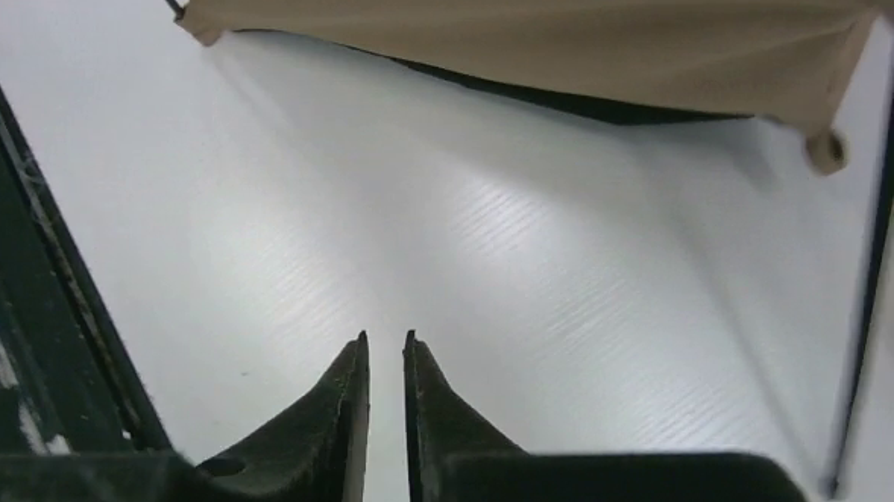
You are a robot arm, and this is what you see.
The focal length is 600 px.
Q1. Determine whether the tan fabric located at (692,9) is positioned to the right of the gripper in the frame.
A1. yes

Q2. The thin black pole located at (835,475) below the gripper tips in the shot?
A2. yes

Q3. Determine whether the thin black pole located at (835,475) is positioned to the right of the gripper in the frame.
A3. yes

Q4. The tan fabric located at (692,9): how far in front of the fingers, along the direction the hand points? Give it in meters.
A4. 0.119 meters

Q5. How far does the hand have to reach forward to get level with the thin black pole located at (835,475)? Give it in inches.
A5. 1.3 inches

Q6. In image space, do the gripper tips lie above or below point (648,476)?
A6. above

